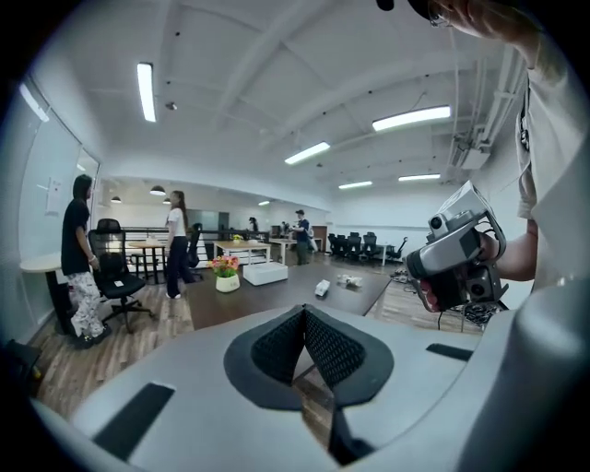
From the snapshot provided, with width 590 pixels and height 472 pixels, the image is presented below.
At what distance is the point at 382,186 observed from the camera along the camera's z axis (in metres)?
5.04

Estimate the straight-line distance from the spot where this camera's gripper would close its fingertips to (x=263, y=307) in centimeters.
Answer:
55.1

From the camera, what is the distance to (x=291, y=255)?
558.9cm

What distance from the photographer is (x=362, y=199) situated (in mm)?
5625

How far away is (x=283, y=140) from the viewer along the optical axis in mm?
3411

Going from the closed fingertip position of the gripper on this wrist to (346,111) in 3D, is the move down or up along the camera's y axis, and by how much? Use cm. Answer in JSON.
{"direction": "up", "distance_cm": 268.5}

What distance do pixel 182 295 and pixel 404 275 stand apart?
4.64 meters

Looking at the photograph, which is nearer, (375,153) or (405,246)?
(375,153)

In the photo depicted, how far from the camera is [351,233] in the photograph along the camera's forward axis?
4.85 meters

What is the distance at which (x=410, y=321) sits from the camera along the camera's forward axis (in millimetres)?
1410

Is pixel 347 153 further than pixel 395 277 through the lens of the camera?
Yes

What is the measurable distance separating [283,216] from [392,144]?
5.41 meters

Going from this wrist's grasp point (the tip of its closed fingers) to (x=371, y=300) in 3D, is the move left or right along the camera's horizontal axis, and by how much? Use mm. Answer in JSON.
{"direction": "right", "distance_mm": 350}

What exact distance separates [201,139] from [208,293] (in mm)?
4080

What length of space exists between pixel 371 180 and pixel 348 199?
1.38m

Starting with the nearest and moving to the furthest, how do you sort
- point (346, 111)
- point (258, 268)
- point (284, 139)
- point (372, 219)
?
point (258, 268) → point (346, 111) → point (284, 139) → point (372, 219)

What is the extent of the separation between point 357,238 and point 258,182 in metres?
3.75

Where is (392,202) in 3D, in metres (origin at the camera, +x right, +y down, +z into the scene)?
(3.558, -1.350, 4.833)

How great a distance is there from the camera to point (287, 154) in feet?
13.35

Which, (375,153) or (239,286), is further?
(375,153)

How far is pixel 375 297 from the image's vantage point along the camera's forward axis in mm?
669

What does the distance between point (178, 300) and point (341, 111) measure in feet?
14.80

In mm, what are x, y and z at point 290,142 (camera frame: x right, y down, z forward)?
(-291, -2662, 3495)

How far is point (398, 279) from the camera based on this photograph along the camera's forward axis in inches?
114.86

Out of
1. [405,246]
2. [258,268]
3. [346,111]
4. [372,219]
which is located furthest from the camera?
[372,219]

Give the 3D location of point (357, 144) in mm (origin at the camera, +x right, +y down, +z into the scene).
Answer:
(1492, -2472, 3186)

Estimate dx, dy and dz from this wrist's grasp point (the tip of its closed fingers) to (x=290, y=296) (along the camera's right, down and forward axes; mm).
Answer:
(-62, 257, 582)
